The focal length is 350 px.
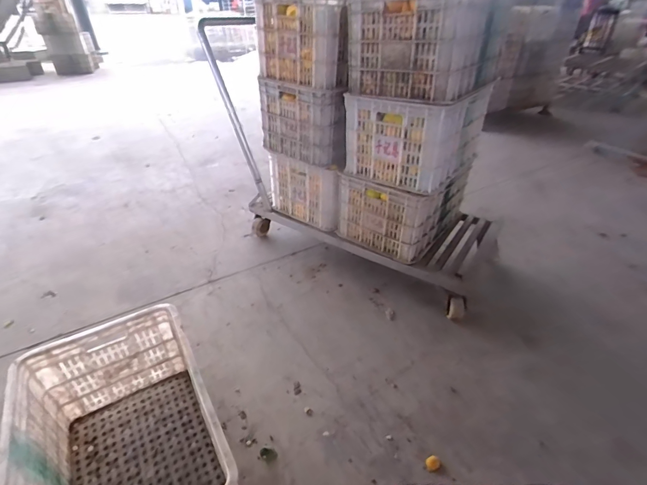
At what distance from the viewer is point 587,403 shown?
3.384 feet

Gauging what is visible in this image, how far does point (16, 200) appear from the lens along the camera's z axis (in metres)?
2.032

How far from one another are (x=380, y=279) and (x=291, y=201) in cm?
53.2

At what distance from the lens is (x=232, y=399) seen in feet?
3.404

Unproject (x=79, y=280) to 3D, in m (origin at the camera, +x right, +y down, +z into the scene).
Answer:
(-1.051, 0.164, 1.515)

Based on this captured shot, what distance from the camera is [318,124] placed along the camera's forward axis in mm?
1219

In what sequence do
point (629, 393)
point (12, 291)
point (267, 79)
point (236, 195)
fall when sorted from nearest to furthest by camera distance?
point (629, 393) < point (267, 79) < point (12, 291) < point (236, 195)

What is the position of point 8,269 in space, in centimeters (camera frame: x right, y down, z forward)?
(-139.5, 11.9, 156.0)

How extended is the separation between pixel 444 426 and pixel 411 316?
412mm

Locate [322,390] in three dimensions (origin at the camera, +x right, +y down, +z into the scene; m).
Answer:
(-0.003, 0.436, 1.037)

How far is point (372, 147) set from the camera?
3.856 ft

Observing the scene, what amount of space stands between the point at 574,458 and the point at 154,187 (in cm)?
231.3

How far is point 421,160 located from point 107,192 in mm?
1887

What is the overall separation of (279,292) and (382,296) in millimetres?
404

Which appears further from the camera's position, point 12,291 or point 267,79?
point 12,291

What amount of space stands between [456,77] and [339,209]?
0.609m

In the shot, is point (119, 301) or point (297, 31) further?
point (119, 301)

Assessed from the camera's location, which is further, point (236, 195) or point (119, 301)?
point (236, 195)

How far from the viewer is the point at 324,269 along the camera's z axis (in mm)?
1511

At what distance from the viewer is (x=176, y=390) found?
1.035 m

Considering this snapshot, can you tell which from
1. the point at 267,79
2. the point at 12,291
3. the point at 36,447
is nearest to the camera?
the point at 36,447

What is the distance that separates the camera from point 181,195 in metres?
2.115

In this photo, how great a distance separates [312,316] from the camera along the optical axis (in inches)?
50.17
